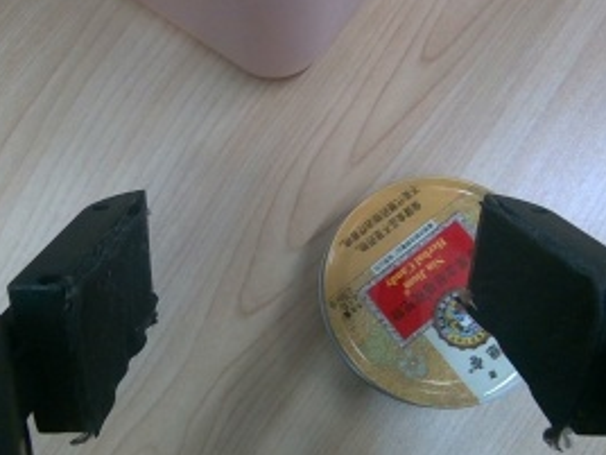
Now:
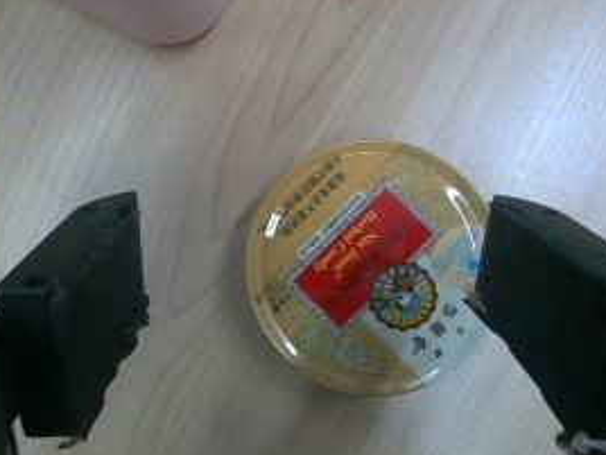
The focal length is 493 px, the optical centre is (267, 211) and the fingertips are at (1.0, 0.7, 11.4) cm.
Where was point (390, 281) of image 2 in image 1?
[452, 303]
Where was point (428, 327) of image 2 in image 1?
[485, 349]
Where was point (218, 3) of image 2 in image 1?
[321, 45]
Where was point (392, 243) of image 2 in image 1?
[457, 269]
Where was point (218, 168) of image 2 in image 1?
[297, 190]
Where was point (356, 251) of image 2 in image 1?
[425, 273]
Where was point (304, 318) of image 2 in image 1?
[372, 327]
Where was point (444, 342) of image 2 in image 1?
[498, 365]
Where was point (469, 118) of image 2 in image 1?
[527, 175]
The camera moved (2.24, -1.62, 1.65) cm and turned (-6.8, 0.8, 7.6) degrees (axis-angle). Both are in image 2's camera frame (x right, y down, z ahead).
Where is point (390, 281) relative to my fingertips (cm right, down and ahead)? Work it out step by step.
Match in image 1: (452, 303)
Lens distortion: small
Without the rotation = (452, 303) rotated by (6.8, -0.8, -7.6) degrees = (449, 219)
Disparity in y = 219 - 281 = -62 px
Pixels from centre = 219 - 211 = 8 px
Depth = (focal length * move down - pixels from centre * move ahead) / disparity = (493 * (-1.62) - 8 * 1.65) / (-62) = (-798.66 - 13.2) / (-62) = -811.86 / (-62) = 13.1 cm
Right of the camera = (x - centre x) * depth / focal length = (390 - 267) * 13.1 / 493 = 3.3 cm
Down from the camera = (y - centre y) * depth / focal length = (281 - 211) * 13.1 / 493 = 1.9 cm
From the fingertips = (right, down, depth) - fingertips = (3.3, 1.9, 13.1) - (1.0, 0.7, 11.4) = (2.3, 1.2, 1.7) cm
If I closed now, would that point be between the fingertips? maybe
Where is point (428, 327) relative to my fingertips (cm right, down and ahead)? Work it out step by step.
Match in image 1: (485, 349)
Lens distortion: small
Without the rotation = (485, 349) rotated by (6.8, -0.8, -7.6) degrees = (484, 259)
Disparity in y = 259 - 327 = -68 px
Pixels from centre = 259 - 211 = 48 px
Depth = (focal length * move down - pixels from centre * move ahead) / disparity = (493 * (-1.62) - 48 * 1.65) / (-68) = (-798.66 - 79.2) / (-68) = -877.86 / (-68) = 12.9 cm
Right of the camera = (x - centre x) * depth / focal length = (428 - 267) * 12.9 / 493 = 4.2 cm
Down from the camera = (y - centre y) * depth / focal length = (327 - 211) * 12.9 / 493 = 3.0 cm
From the fingertips = (right, down, depth) - fingertips = (4.2, 3.0, 12.9) - (1.0, 0.7, 11.4) = (3.2, 2.3, 1.5) cm
If I closed now, would that point be between the fingertips? no
